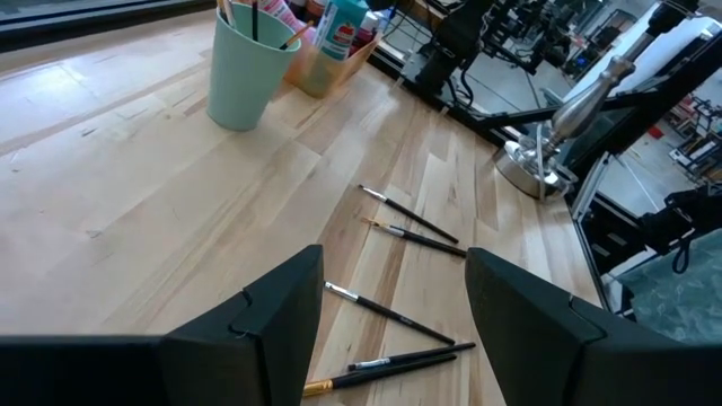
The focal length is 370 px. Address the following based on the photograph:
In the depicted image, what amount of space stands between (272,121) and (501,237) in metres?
0.353

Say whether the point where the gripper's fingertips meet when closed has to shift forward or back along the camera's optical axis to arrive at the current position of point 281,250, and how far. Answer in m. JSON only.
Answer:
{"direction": "forward", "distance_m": 0.208}

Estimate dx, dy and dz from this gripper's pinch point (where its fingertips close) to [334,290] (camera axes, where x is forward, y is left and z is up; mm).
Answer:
(206, 35, -54)

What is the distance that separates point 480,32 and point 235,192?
0.545 metres

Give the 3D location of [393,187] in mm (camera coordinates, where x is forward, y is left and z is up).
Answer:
(473, -38, 24)

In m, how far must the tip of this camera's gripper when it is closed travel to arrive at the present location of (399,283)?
0.259

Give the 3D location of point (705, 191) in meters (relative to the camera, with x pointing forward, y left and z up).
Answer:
(0.752, -0.712, 0.031)

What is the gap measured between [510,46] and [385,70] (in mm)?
1643

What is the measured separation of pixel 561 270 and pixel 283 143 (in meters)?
0.440

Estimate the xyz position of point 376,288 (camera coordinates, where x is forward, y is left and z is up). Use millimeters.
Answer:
(342, -12, -77)

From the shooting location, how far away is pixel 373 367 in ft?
0.921

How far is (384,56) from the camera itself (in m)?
0.776

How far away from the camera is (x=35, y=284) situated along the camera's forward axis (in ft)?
0.700

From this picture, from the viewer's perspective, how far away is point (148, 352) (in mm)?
34

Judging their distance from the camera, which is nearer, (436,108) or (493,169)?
(493,169)

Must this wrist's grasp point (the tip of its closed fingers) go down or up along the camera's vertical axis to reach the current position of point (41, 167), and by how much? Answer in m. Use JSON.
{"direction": "up", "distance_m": 0.047}

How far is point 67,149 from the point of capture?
0.929ft

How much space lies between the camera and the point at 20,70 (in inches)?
12.32

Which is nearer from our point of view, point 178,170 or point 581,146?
point 178,170

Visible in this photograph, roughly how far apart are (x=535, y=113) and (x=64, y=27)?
0.724 metres

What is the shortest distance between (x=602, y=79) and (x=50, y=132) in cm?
73.7

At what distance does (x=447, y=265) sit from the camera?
0.417 m

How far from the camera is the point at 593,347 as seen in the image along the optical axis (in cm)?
5.6

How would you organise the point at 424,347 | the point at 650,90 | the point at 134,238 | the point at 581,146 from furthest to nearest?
the point at 581,146 > the point at 650,90 > the point at 424,347 > the point at 134,238

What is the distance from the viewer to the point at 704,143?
3.389 metres

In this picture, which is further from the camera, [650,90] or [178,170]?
[650,90]

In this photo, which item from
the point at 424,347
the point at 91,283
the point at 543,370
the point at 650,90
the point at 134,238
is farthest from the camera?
the point at 650,90
